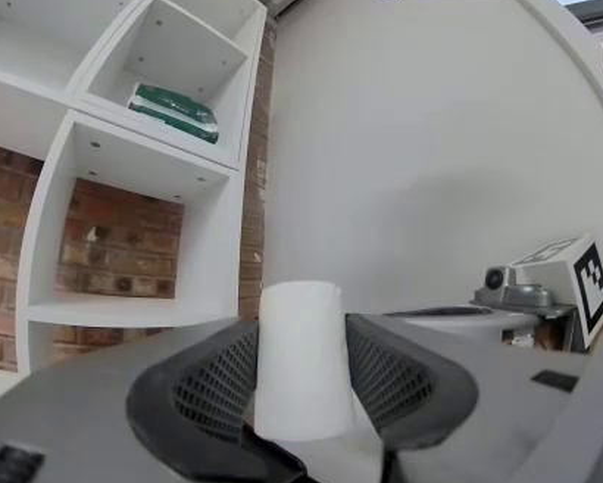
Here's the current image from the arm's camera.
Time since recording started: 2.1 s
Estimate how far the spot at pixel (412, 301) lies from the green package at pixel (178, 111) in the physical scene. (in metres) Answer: 0.619 m
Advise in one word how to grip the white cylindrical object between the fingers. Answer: Gently
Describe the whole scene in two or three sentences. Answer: A gripper with dark, mesh-patterned fingers holds a white cylindrical object in front of a plain pale wall. On the left, white cubby shelves stand against a brick wall, with a green and white package on one of them. On the right there is a small camera-like device next to a white object with a black-and-white marker pattern.
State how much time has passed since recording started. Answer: 2.1 seconds
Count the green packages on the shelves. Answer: There is one green package on the shelves.
